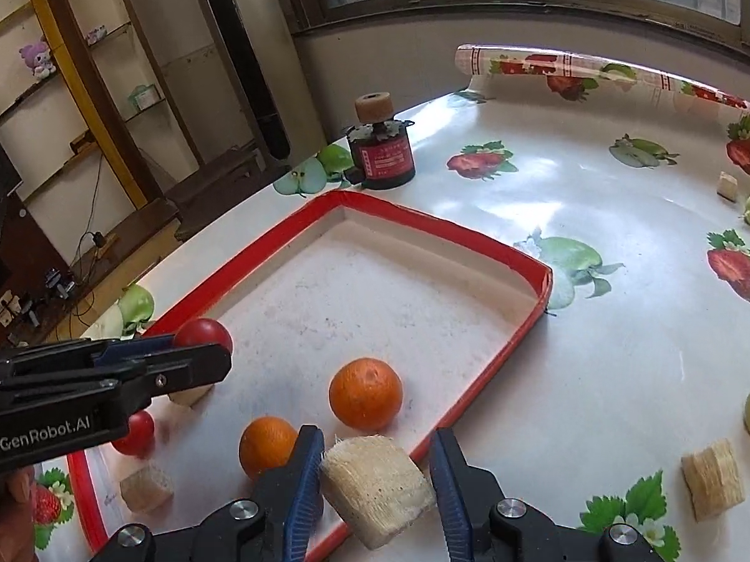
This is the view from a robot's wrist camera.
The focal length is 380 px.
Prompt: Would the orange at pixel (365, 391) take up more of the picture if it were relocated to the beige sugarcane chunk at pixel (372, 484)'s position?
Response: yes

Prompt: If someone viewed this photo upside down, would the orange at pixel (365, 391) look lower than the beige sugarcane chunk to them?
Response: yes

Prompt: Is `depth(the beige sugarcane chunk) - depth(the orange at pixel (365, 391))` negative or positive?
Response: negative

